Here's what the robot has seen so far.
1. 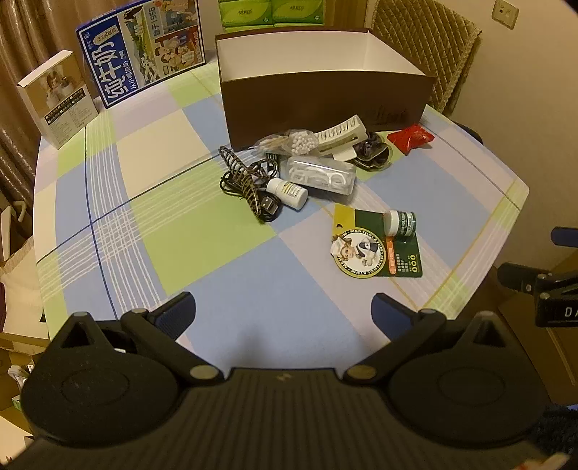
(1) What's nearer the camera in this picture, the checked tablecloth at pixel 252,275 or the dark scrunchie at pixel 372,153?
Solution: the checked tablecloth
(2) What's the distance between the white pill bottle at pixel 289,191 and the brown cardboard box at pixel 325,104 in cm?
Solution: 15.2 cm
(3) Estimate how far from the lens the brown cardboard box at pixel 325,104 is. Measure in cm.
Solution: 36.2 cm
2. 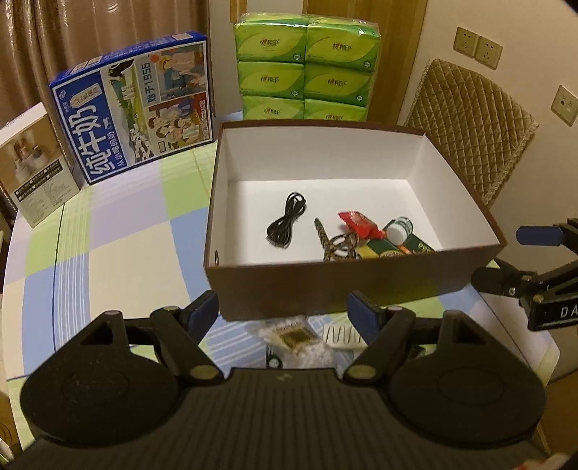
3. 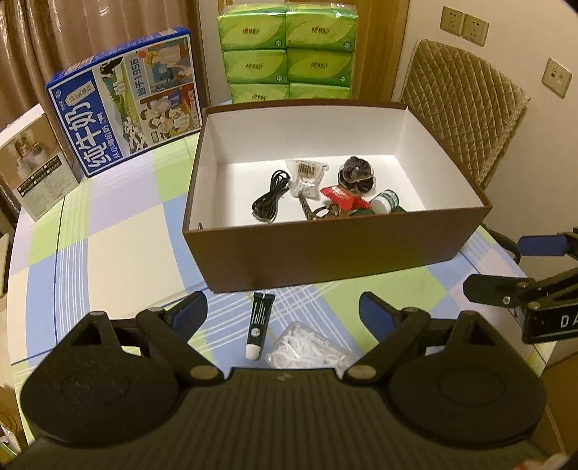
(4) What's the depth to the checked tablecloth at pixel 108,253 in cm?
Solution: 34.5 cm
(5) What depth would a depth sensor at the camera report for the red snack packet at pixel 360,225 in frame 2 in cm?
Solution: 35.3 cm
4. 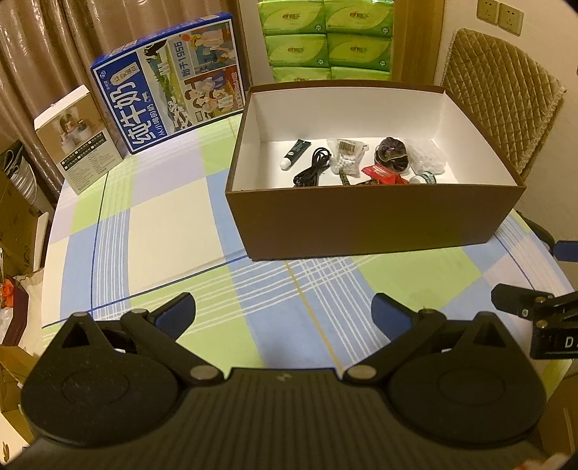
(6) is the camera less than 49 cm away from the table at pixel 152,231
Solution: yes
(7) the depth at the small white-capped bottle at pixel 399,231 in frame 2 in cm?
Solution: 36.1 cm
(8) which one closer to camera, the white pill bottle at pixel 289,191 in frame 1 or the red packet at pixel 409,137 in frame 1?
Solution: the white pill bottle
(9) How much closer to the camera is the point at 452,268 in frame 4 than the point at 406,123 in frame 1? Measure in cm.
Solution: 12.5 cm
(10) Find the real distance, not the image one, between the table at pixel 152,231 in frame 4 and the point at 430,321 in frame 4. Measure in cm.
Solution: 39.2 cm
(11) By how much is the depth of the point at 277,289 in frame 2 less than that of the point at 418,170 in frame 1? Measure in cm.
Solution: 13.8 cm
